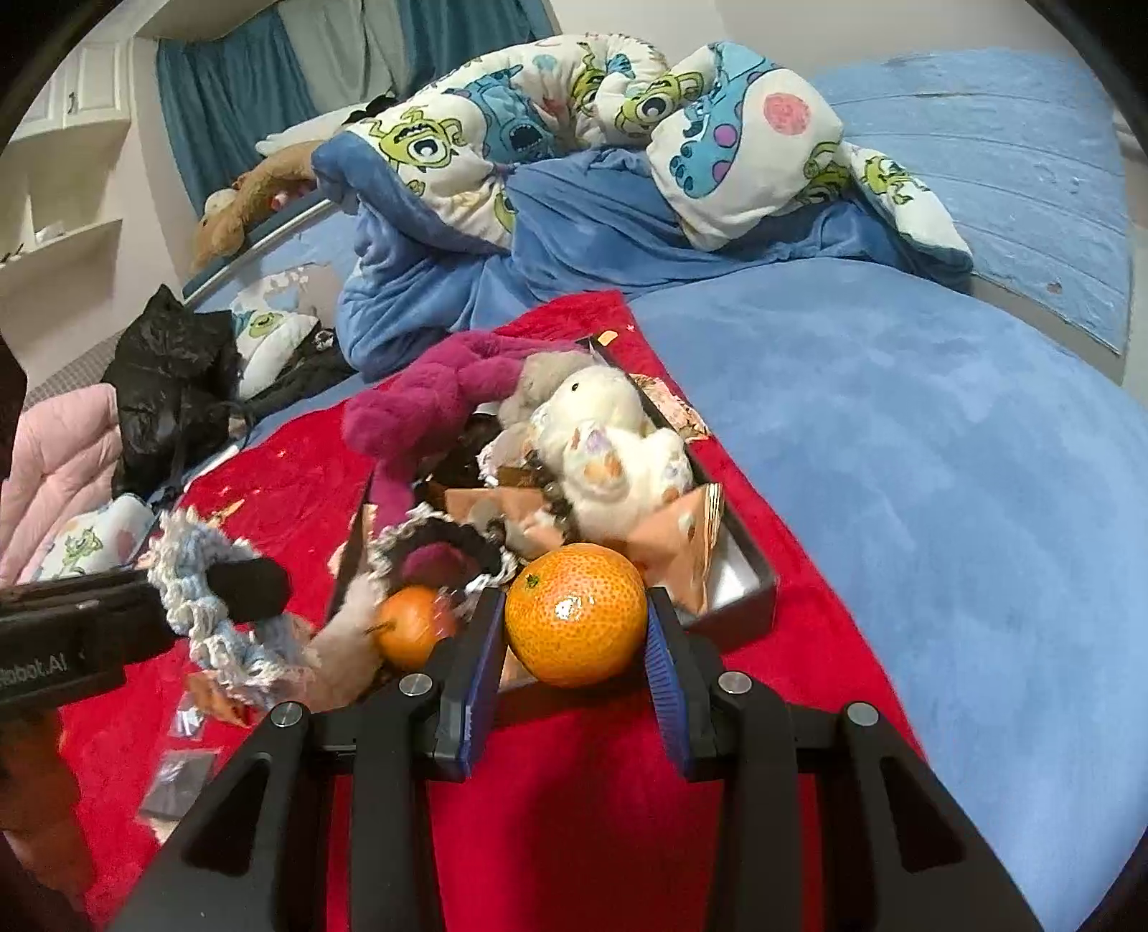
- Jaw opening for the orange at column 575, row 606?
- 0.036 m.
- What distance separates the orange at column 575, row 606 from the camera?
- 0.101 m.
